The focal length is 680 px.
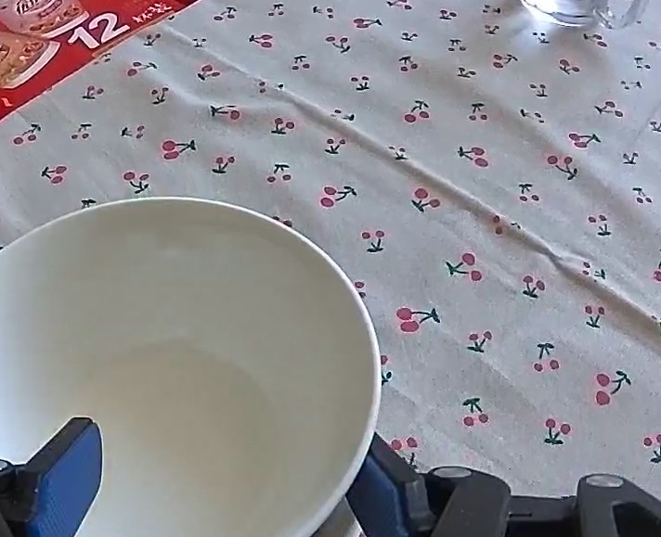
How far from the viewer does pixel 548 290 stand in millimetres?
293

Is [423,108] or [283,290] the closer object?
[283,290]

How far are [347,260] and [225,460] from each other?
154 mm

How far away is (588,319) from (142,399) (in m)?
0.20

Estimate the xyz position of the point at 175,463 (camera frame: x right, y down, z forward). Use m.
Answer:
(-0.037, 0.048, 0.163)

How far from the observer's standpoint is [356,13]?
0.42m

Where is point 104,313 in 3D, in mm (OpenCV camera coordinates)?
(-57, 11, 167)

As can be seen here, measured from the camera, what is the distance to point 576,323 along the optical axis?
28.3 cm

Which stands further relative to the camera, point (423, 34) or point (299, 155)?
point (423, 34)

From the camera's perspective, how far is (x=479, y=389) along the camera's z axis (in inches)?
10.37

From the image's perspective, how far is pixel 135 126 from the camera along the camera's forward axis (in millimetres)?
356

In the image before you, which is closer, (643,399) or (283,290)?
(283,290)

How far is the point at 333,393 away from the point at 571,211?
214 mm

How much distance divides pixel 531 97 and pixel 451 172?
0.08m

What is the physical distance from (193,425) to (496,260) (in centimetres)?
17.8

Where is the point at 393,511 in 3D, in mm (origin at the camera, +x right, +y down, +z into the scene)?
(11, 40, 109)

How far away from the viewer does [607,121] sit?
0.36 meters

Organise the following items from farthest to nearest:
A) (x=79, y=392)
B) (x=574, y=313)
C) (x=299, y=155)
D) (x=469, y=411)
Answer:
1. (x=299, y=155)
2. (x=574, y=313)
3. (x=469, y=411)
4. (x=79, y=392)

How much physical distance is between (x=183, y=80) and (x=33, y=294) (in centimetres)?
25.2

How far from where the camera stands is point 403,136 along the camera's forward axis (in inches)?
13.80

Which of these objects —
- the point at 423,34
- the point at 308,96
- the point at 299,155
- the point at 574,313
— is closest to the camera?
the point at 574,313

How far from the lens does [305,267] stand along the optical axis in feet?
0.53

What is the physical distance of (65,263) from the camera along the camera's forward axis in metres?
0.16
